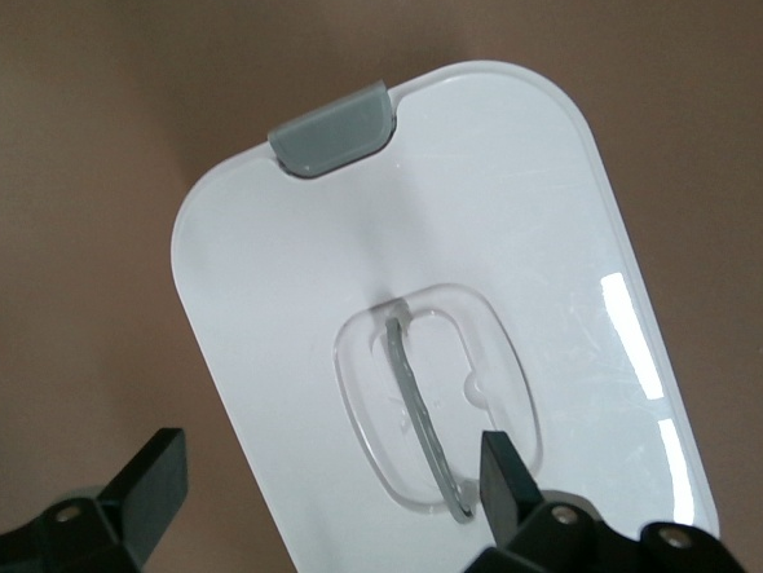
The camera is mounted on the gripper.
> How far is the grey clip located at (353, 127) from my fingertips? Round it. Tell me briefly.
Approximately 16 cm.
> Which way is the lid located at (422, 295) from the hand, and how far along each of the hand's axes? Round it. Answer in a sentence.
The fingertips need to go 4 cm to the right, 4 cm up and 10 cm forward.
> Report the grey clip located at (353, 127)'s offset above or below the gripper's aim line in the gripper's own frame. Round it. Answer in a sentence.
The up/down offset of the grey clip located at (353, 127) from the tool axis, in the gripper's frame, is 12 cm up.
